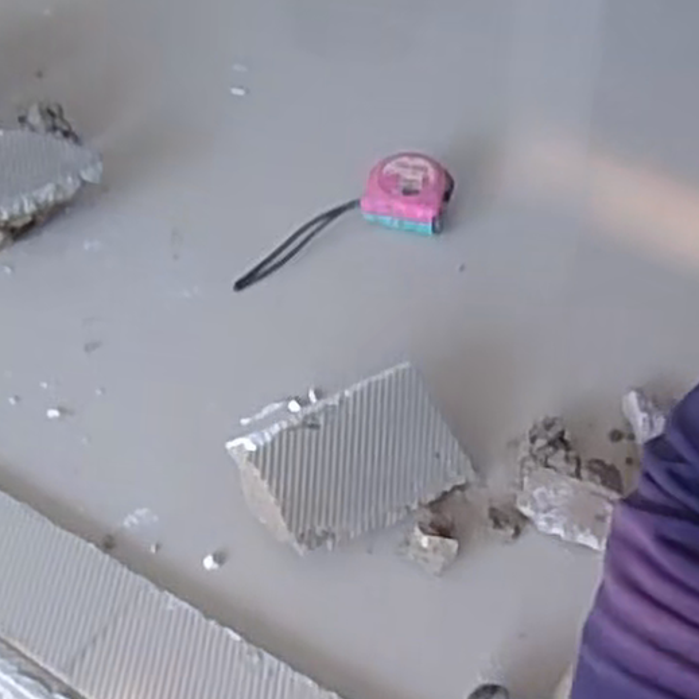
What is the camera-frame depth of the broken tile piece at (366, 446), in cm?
62.1
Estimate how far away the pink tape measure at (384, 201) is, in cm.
79.6
